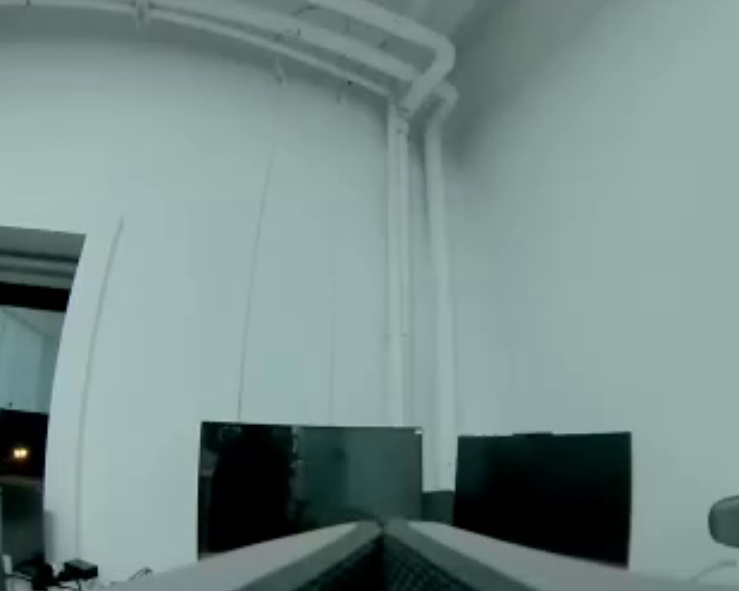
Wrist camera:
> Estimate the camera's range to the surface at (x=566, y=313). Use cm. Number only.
108.1
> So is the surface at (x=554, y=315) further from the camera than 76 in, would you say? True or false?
false
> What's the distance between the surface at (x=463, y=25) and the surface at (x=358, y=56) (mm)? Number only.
933
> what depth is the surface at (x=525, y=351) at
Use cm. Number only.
120.5
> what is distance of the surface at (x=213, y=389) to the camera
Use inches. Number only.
40.8
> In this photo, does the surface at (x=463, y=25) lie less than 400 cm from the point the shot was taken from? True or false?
true
